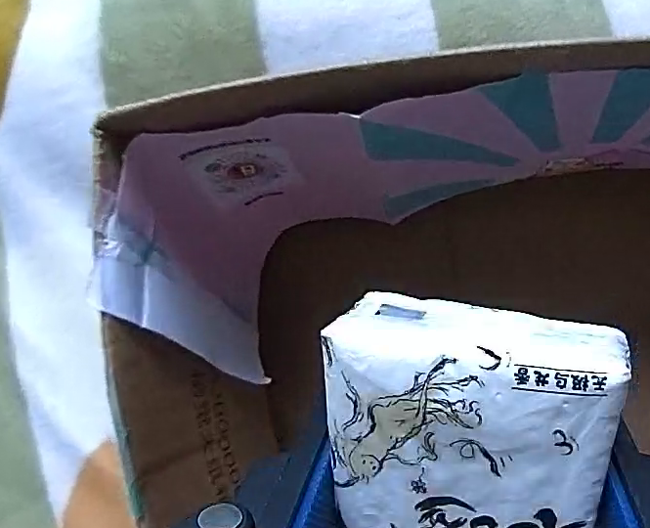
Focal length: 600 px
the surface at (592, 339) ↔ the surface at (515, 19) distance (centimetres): 17.0
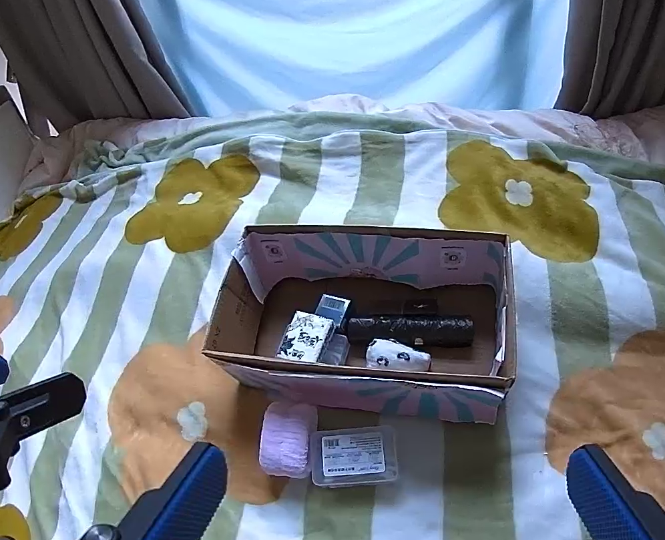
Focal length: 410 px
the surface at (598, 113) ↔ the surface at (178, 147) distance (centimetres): 95.2
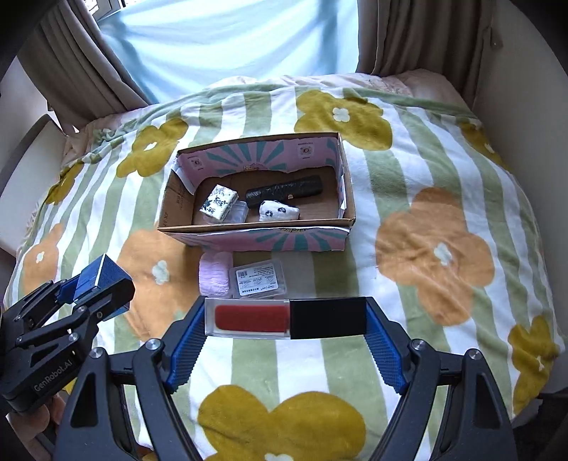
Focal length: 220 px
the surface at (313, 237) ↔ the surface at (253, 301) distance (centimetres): 24.8
